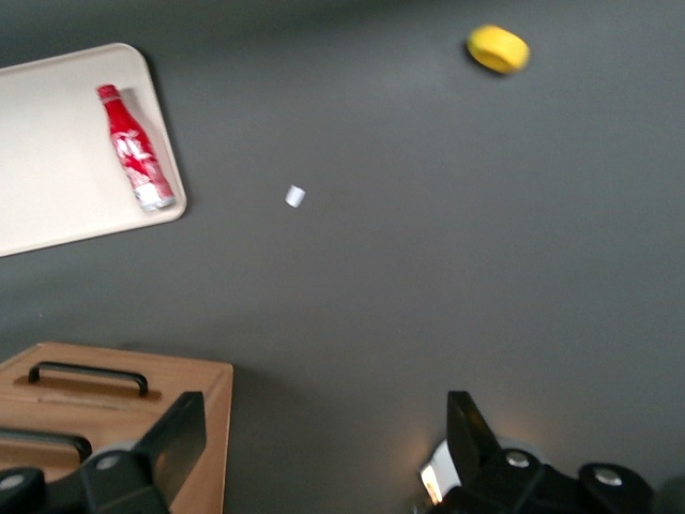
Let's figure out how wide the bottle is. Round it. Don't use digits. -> two inches
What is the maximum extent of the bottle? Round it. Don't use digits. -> eight inches
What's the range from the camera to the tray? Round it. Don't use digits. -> twenty-six inches
